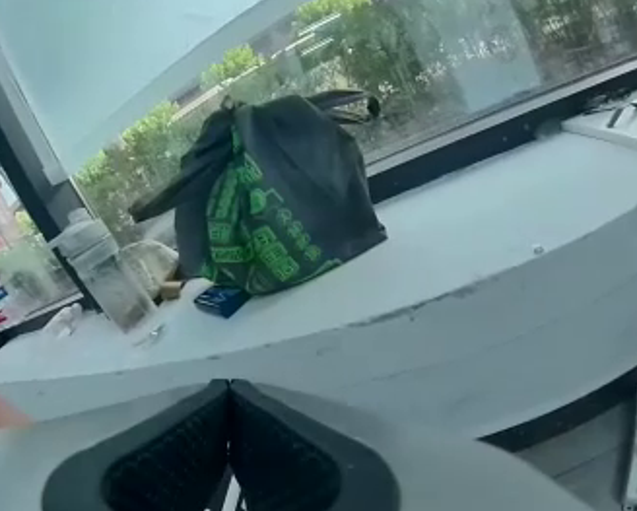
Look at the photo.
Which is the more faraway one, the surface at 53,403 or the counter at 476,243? The surface at 53,403.
